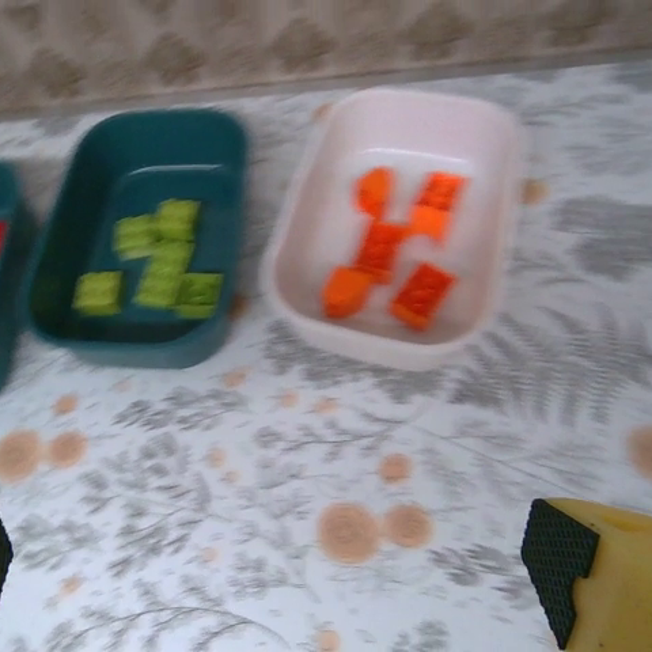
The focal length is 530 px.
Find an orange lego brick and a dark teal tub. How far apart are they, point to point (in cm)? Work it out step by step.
Orange lego brick: pixel (414, 306), depth: about 40.2 cm
Dark teal tub: pixel (143, 159), depth: about 52.6 cm
Offset in the image plane: about 27.8 cm
Depth offset = 52.6 - 40.2 = 12.4 cm
Distance = sqrt(offset in the image plane^2 + depth offset^2) = sqrt(27.8^2 + 12.4^2) = 30.4 cm
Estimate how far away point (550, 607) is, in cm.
8.8
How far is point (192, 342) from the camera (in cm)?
37.9
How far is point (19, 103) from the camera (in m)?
0.643
